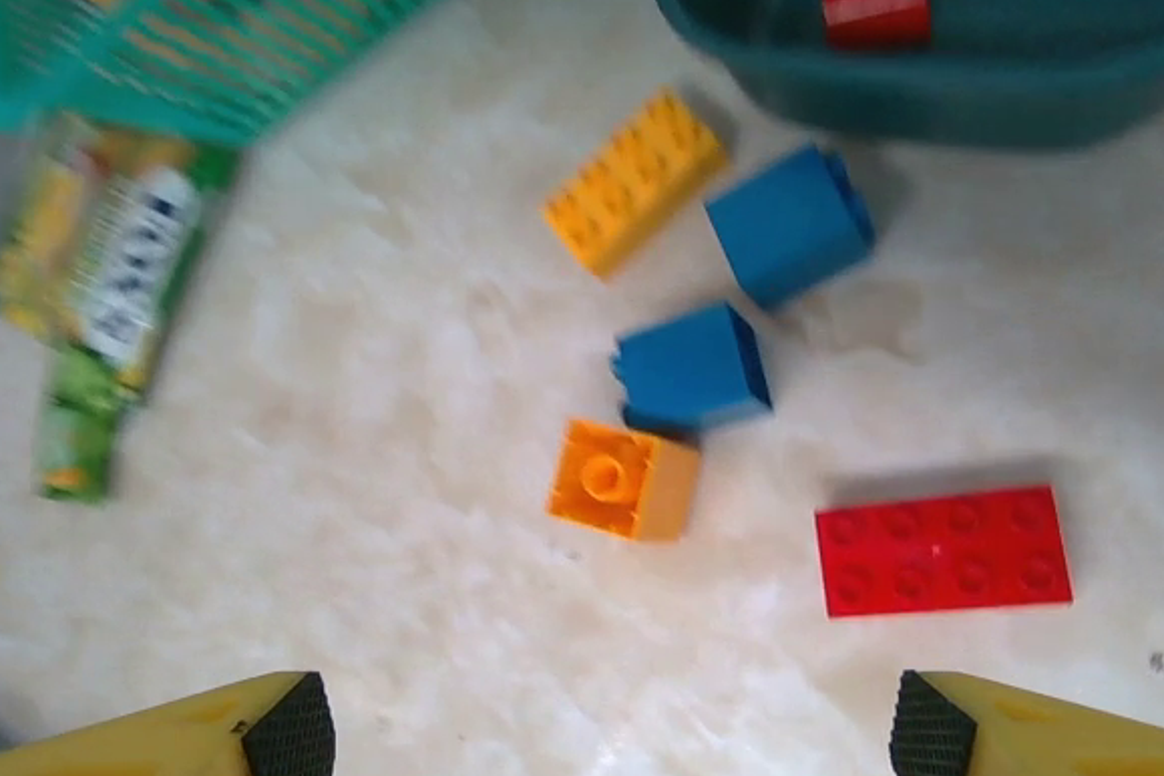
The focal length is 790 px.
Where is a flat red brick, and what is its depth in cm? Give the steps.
Pixel: (943, 549)
Edge pixels: (821, 567), (1061, 543)
Span in pixels = √((1061 - 821)² + (567 - 543)²) = 241 px
Real span ≈ 6.3 cm
Distance = focal length × real span / span in pixels = 790 × 6.3 / 241 = 20.7 cm
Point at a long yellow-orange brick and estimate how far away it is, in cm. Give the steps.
Pixel: (636, 179)
Edge pixels: (565, 244), (702, 120)
Span in pixels = √((702 - 565)² + (244 - 120)²) = 185 px
Real span ≈ 6.3 cm
Distance = focal length × real span / span in pixels = 790 × 6.3 / 185 = 26.9 cm
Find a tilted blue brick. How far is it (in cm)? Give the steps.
Pixel: (791, 224)
Edge pixels: (729, 258), (857, 190)
Span in pixels = √((857 - 729)² + (258 - 190)²) = 145 px
Real span ≈ 4.3 cm
Distance = focal length × real span / span in pixels = 790 × 4.3 / 145 = 23.4 cm
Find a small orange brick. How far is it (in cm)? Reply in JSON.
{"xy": [624, 479], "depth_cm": 23.8}
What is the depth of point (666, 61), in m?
0.302
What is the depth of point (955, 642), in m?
0.229
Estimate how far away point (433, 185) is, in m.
0.341
